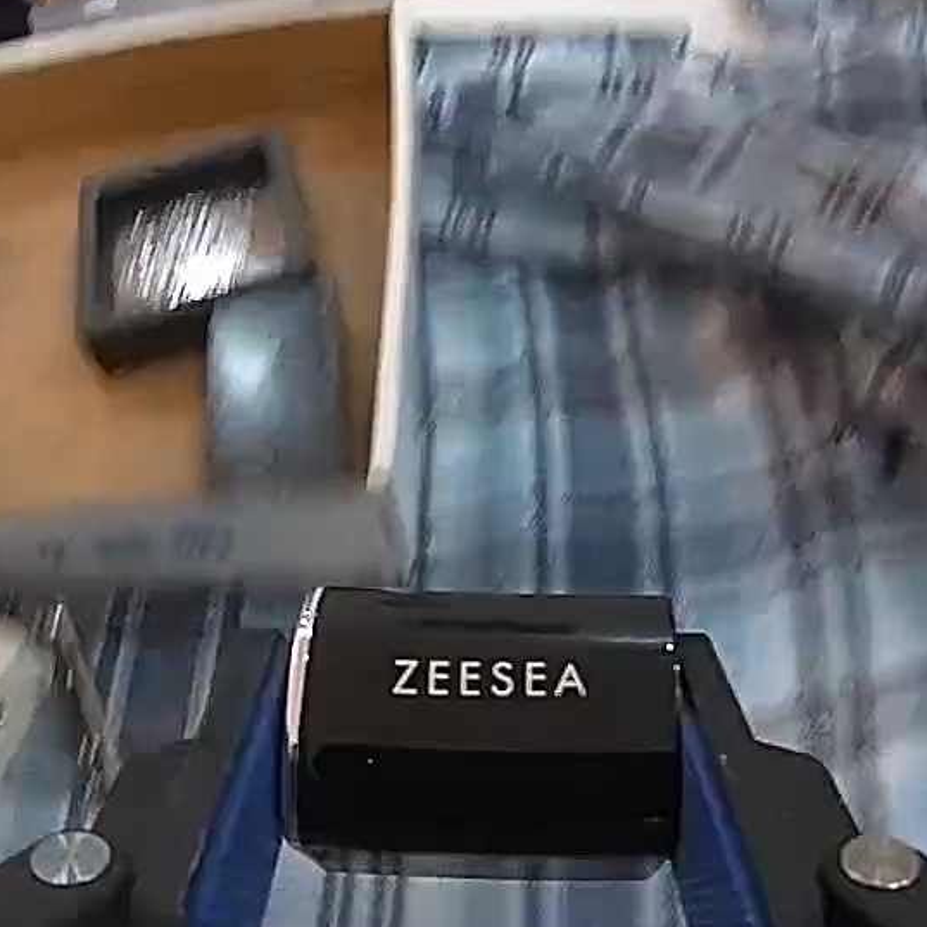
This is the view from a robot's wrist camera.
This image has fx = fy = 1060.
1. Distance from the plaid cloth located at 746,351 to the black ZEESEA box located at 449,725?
Roughly 19.0 cm.
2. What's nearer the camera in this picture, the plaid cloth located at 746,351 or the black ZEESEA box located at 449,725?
The black ZEESEA box.
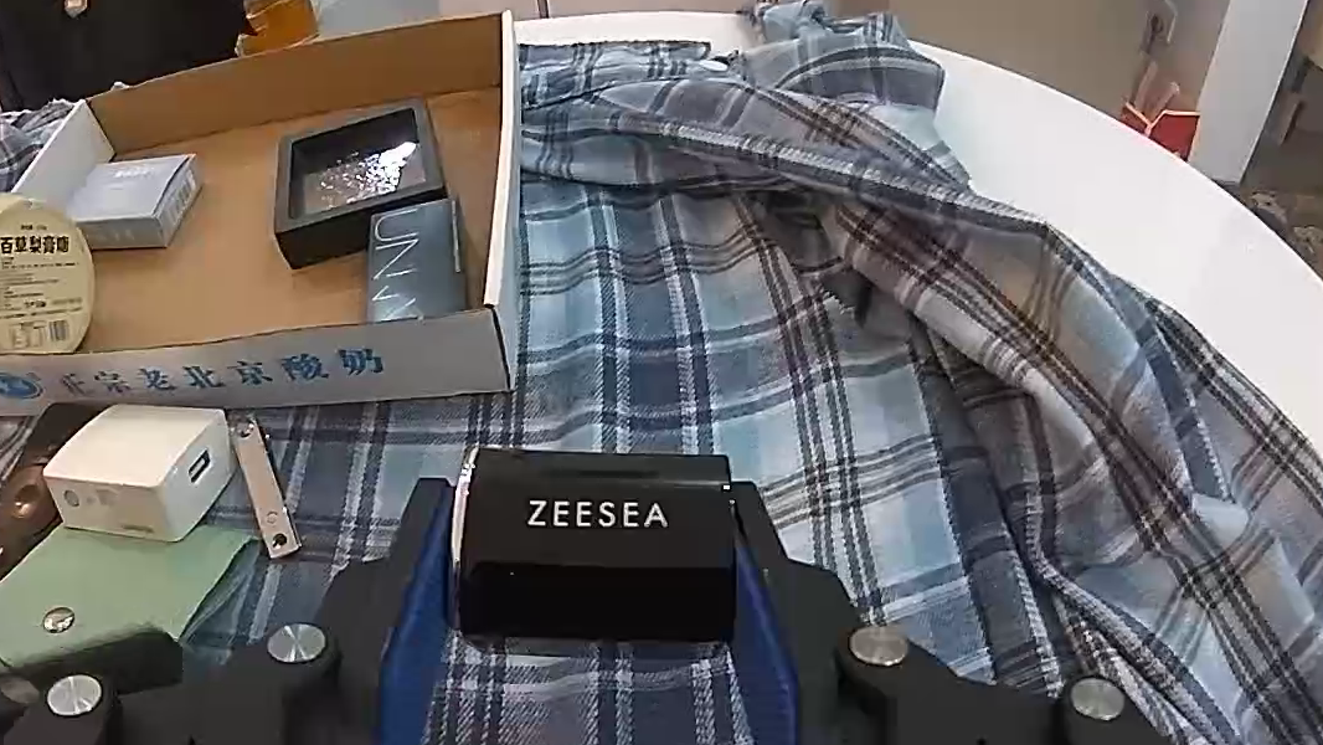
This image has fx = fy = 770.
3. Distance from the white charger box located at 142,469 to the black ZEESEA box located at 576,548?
Roughly 15.1 cm.
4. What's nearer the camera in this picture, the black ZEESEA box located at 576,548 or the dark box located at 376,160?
The black ZEESEA box.
